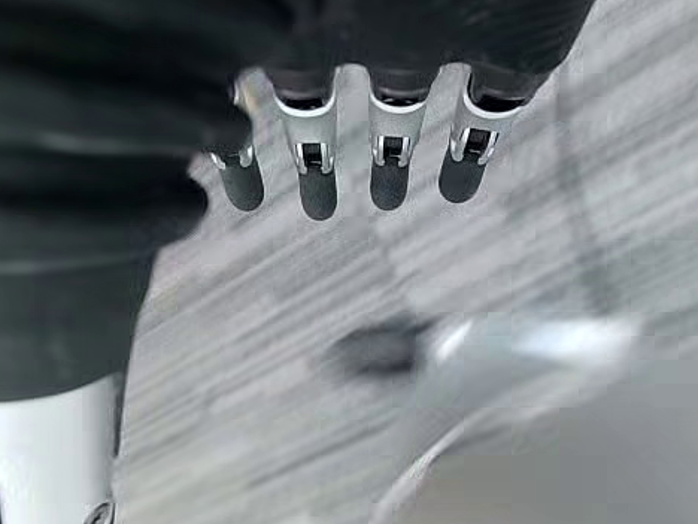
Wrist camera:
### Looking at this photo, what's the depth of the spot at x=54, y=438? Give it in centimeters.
6.6 cm

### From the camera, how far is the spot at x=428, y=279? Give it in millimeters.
619 mm

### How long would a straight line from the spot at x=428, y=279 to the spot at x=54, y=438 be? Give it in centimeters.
57.2 cm

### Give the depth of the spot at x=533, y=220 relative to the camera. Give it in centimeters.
60.0 cm

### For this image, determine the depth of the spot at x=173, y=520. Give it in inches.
26.8 in

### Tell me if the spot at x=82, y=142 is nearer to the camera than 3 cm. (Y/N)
N

